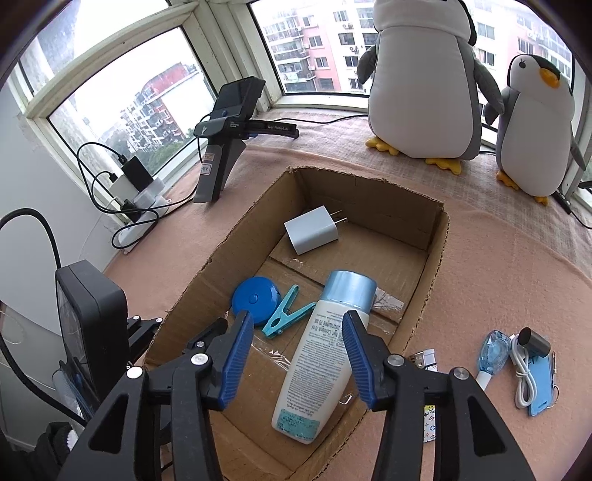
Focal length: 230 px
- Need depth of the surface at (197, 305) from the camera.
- approximately 19.8 centimetres
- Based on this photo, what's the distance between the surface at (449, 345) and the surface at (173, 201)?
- approximately 47.9 centimetres
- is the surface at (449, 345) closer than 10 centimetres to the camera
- no
